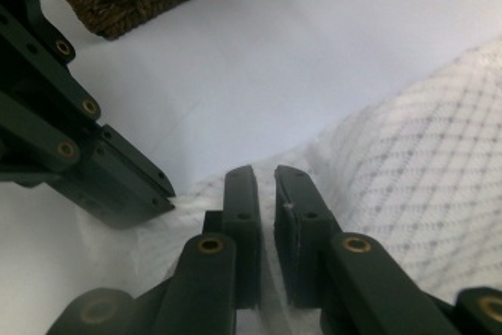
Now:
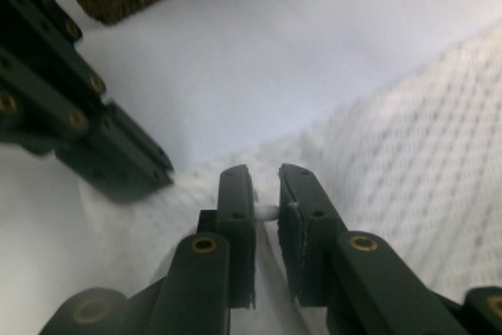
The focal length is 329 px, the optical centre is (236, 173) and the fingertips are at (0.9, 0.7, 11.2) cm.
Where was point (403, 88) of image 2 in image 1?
[414, 92]
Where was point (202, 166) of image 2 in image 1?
[205, 185]
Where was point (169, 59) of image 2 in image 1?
[171, 74]
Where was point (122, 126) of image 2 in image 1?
[118, 151]
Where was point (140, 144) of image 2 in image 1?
[138, 168]
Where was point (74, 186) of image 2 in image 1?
[72, 214]
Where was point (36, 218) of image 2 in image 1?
[34, 245]
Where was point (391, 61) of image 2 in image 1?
[401, 67]
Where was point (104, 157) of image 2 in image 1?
[99, 187]
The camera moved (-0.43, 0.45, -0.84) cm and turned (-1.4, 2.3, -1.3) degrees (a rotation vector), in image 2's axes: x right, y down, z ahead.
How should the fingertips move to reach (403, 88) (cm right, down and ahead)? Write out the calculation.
In image 1: (414, 92)
Lens distortion: small
Without the rotation = (414, 92) rotated by (1.4, -2.3, 1.3) degrees = (400, 89)
Shift in x = 400 - 403 = -3 px, too small to triangulate
Depth ≈ 15.6 cm
Right of the camera = (x - centre x) × depth / focal length = (403 - 236) × 15.6 / 329 = 7.9 cm
Down from the camera = (y - centre y) × depth / focal length = (88 - 173) × 15.6 / 329 = -4.0 cm
Offset = (right, down, depth) - fingertips = (7.9, -4.0, 15.6) - (0.9, 0.7, 11.2) = (7.0, -4.7, 4.4) cm
Is that point where the fingertips would close? no
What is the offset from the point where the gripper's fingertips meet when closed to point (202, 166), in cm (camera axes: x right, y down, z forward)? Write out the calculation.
In image 1: (205, 185)
Lens distortion: small
Without the rotation = (205, 185) rotated by (1.4, -2.3, 1.3) degrees = (191, 176)
Shift in x = 191 - 202 = -11 px
Pixels from centre = 191 - 236 = -45 px
Depth = (focal length × move right - pixels from centre × move ahead) / shift = (329 × (-0.43) - (-45) × (-0.84)) / (-11) = (-141.47 - 37.8) / (-11) = -179.27 / (-11) = 16.3 cm
Right of the camera = (x - centre x) × depth / focal length = (202 - 236) × 16.3 / 329 = -1.7 cm
Down from the camera = (y - centre y) × depth / focal length = (166 - 173) × 16.3 / 329 = -0.3 cm
Offset = (right, down, depth) - fingertips = (-1.7, -0.3, 16.3) - (0.9, 0.7, 11.2) = (-2.6, -1.0, 5.1) cm
Is that point where the fingertips would close? no
